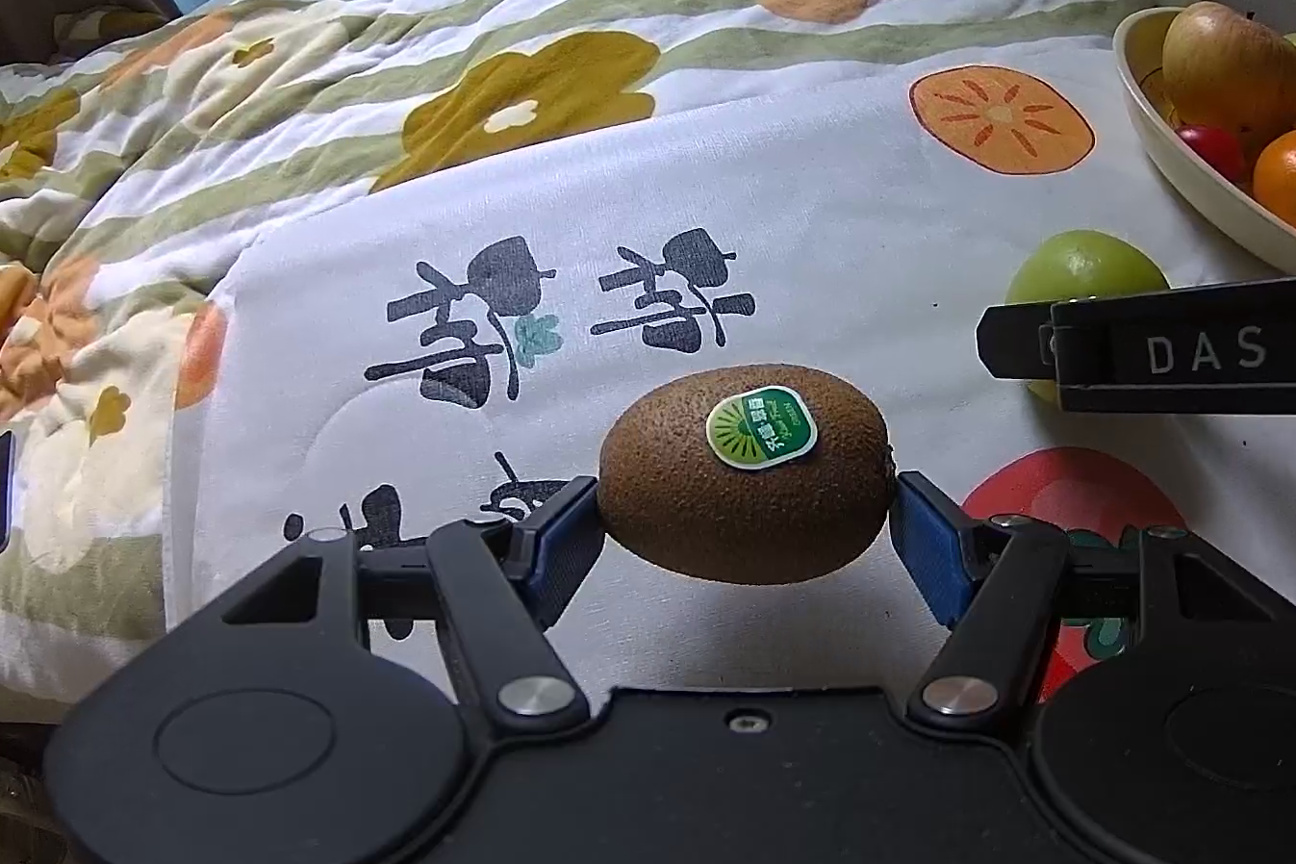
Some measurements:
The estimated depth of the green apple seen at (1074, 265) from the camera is 18.5 centimetres.
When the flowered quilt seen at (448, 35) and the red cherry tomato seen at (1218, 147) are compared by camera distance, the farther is the flowered quilt.
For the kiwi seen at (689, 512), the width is 5.8 centimetres.
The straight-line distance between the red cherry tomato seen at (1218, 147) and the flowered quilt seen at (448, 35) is 77.2 centimetres.
